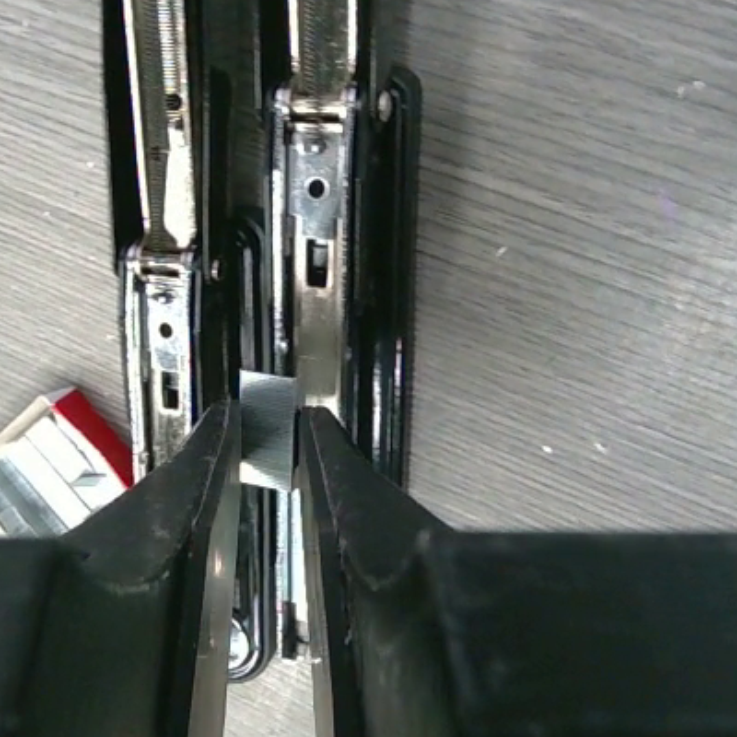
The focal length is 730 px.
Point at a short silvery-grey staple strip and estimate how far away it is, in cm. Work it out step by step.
Location: (264, 454)
Endpoints: (269, 374), (269, 489)
Span in pixels = 489 - 374 = 115 px
True span ≈ 2.3 cm
Depth = focal length * true span / span in pixels = 730 * 2.3 / 115 = 14.6 cm
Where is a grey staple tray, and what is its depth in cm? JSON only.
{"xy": [26, 491], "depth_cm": 23.3}
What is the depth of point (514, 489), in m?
0.184
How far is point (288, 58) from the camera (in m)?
0.140
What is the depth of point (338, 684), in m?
0.065
